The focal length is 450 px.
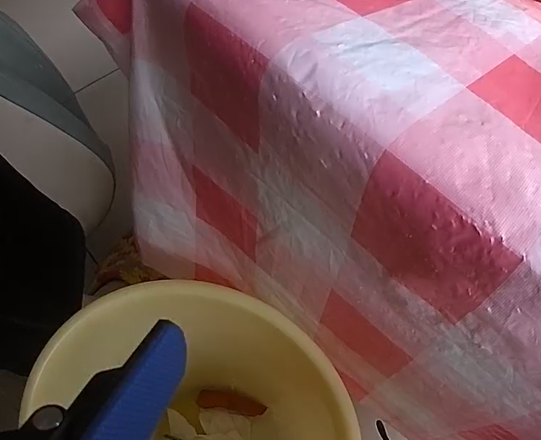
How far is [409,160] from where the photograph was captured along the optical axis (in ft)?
0.436

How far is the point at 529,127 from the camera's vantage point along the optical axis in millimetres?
147

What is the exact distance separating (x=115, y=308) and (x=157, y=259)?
0.312ft

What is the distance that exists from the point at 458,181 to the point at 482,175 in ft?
0.033

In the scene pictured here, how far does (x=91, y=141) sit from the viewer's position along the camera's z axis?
457 millimetres

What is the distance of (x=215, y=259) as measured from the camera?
33.2 centimetres

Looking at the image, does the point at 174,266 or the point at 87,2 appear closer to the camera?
the point at 87,2

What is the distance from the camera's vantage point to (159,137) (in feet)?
0.882

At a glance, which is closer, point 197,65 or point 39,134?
point 197,65

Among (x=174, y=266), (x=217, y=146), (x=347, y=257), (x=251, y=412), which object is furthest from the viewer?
(x=251, y=412)

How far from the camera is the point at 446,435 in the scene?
23.8 cm

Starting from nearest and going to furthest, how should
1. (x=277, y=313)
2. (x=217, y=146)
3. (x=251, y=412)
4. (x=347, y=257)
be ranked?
(x=347, y=257)
(x=217, y=146)
(x=277, y=313)
(x=251, y=412)

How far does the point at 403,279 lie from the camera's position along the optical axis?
164mm

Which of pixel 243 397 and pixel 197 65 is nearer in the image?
pixel 197 65

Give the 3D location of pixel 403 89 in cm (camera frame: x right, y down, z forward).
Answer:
(4.7, -4.7, 14.9)

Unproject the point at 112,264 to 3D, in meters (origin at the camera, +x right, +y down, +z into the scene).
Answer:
(-0.187, 0.052, 0.494)

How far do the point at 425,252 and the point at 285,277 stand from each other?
0.430 feet

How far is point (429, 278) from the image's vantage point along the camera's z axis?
0.150 meters

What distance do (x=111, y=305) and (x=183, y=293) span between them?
0.050 meters

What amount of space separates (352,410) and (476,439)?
2.98 inches

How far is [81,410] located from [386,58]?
0.153 m

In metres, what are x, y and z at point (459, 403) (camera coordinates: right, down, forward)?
(0.092, 0.096, 0.196)

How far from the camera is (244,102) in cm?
18.0
